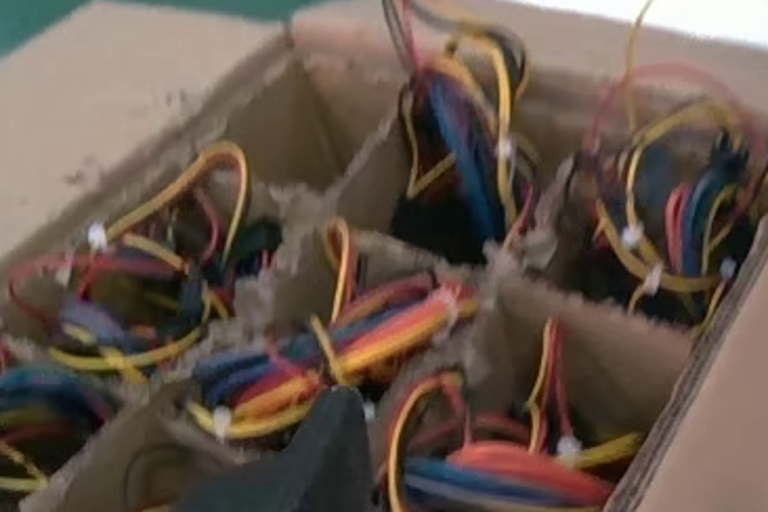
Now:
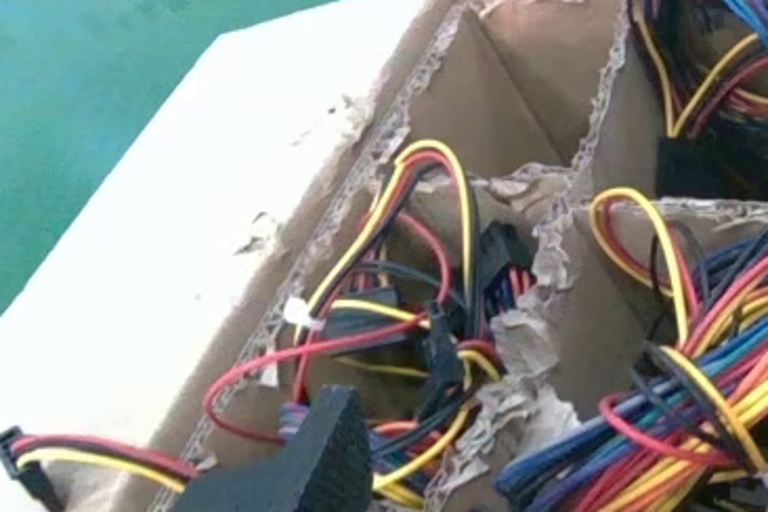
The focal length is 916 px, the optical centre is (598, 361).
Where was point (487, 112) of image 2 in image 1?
[292, 133]
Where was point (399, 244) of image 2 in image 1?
[189, 211]
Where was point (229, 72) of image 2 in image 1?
[95, 34]
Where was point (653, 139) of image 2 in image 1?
[397, 192]
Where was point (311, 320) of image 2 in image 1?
[106, 244]
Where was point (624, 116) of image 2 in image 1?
[378, 171]
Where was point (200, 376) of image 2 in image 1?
[7, 260]
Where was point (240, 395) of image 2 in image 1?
[36, 283]
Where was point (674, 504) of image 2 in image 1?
[299, 412]
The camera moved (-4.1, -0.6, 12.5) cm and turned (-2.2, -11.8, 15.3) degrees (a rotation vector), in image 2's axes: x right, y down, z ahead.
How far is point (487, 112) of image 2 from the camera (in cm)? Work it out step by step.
In image 1: (292, 133)
Lens distortion: small
With the camera's turn undone = (292, 133) rotated by (2.2, 11.8, -15.3) degrees = (436, 169)
Disparity in y = 169 − 112 = 57 px
Pixels from centre = 169 − 361 = -192 px
Depth = (focal length × move down − pixels from centre × move ahead) / disparity = (916 × (-0.6) − (-192) × 12.5) / 57 = (-549.6 − (-2400)) / 57 = 1850.4 / 57 = 32.5 cm
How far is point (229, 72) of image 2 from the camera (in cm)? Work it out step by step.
In image 1: (95, 34)
Lens distortion: small
With the camera's turn undone = (95, 34) rotated by (2.2, 11.8, -15.3) degrees = (248, 136)
Disparity in y = 136 − 72 = 64 px
Pixels from centre = 136 − 361 = -225 px
Depth = (focal length × move down − pixels from centre × move ahead) / disparity = (916 × (-0.6) − (-225) × 12.5) / 64 = (-549.6 − (-2812.5)) / 64 = 2262.9 / 64 = 35.4 cm
